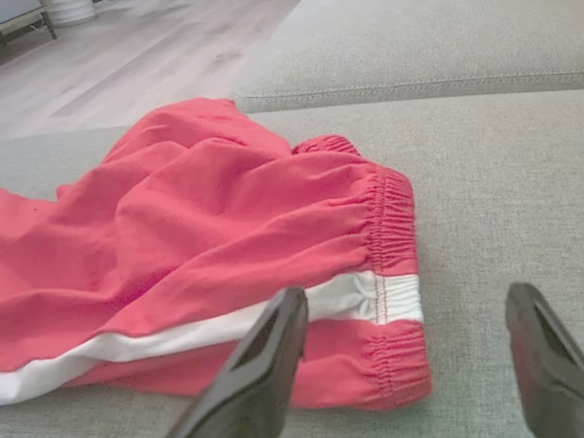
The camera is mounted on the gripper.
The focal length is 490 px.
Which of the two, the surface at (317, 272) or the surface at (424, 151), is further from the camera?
the surface at (424, 151)
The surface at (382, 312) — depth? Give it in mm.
173mm
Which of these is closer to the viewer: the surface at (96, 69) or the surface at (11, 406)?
the surface at (11, 406)
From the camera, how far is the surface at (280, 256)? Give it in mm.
191mm
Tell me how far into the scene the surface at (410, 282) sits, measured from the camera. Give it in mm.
176mm
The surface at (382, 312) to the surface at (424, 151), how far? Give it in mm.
176mm
